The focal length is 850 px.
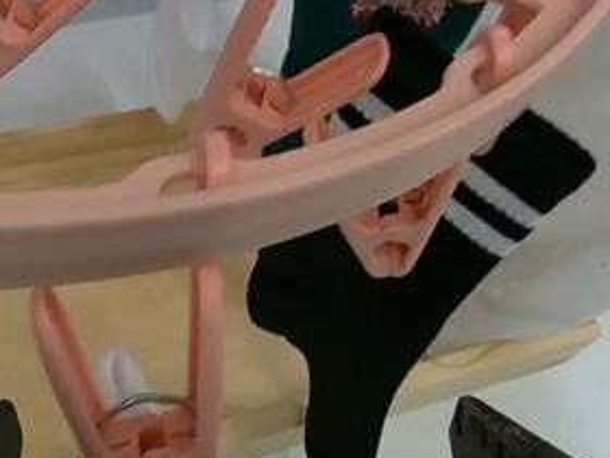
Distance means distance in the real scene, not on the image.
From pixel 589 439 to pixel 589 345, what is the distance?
6.5 centimetres

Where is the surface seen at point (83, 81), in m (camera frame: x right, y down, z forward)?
(-0.167, -0.110, 0.640)

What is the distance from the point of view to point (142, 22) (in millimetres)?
685

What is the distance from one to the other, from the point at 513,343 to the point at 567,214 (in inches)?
3.59

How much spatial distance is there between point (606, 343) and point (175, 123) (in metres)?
0.347

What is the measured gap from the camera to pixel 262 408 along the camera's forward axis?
0.486 m

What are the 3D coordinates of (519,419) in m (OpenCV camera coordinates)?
(0.145, 0.130, 0.584)

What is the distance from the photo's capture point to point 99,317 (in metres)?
0.539

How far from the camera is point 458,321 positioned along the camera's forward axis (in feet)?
1.853

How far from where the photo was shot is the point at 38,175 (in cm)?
56.6

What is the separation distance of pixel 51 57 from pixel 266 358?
287 millimetres

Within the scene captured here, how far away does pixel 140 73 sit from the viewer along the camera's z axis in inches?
25.89

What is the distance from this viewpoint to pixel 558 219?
20.43 inches

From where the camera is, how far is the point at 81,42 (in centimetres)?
66.0

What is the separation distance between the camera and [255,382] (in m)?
0.544

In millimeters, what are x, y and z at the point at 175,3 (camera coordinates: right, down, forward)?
(-105, -179, 691)
